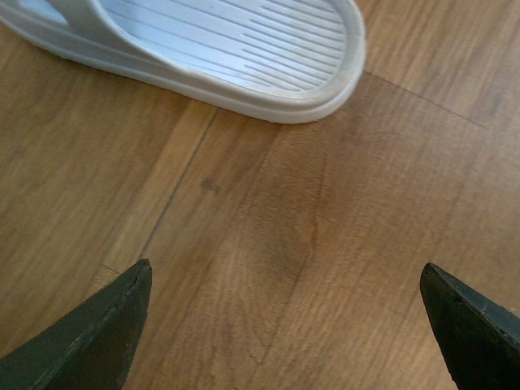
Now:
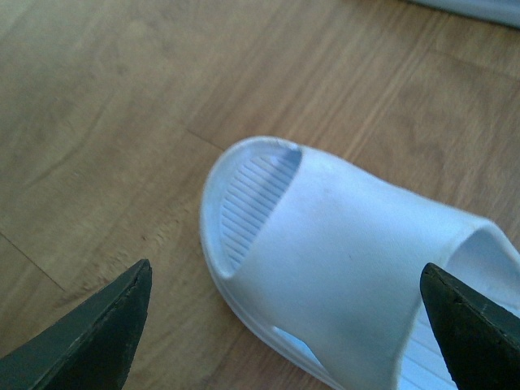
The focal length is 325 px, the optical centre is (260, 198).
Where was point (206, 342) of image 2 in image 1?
hidden
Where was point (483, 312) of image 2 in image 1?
on the gripper
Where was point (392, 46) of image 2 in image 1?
out of view
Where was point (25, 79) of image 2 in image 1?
out of view
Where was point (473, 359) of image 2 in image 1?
on the gripper
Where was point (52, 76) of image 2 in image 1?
out of view
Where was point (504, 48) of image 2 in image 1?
out of view
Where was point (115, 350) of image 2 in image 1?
on the gripper
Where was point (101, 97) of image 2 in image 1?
out of view
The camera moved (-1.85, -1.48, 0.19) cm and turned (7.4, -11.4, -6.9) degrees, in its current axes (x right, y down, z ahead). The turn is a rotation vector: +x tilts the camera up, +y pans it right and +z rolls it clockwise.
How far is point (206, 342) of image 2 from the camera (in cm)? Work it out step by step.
Same point in image 1: hidden, so can't triangulate
Depth ~ 19.5 cm
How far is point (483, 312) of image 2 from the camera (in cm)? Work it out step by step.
Same point in image 1: it moves with the camera, so can't triangulate
Depth ~ 7.6 cm
